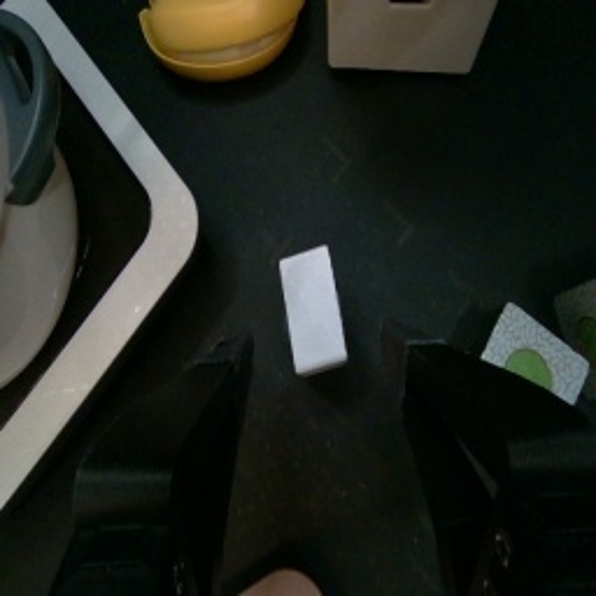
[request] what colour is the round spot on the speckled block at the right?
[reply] the round spot is green.
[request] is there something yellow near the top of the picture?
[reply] yes, there's a yellow object near the top edge.
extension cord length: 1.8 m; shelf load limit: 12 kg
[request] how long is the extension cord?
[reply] 1.8 m
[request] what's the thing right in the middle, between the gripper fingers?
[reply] a small white rectangular block
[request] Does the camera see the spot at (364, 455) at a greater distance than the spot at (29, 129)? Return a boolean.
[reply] true
